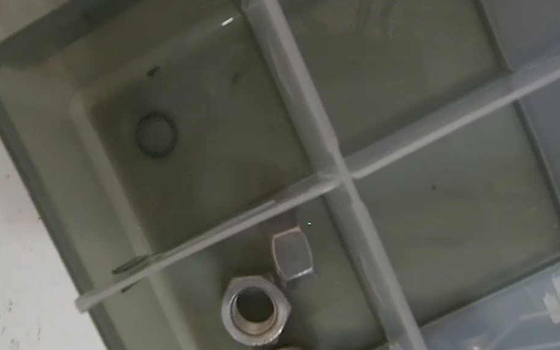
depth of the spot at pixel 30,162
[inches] 4.1 inches
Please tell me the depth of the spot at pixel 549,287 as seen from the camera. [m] 0.139 metres
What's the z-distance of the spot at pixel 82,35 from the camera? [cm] 11.6 centimetres
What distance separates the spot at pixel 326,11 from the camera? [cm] 15.0 centimetres
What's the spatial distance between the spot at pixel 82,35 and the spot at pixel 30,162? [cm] 3.7 centimetres
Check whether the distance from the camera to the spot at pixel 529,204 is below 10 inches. yes
